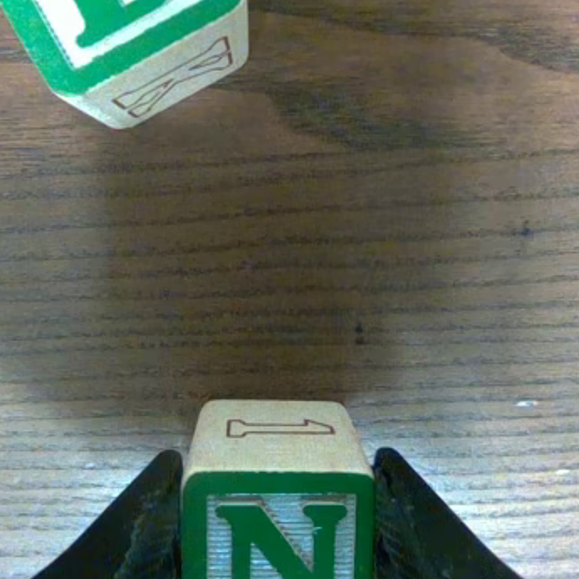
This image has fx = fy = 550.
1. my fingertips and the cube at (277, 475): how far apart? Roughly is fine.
2 centimeters.
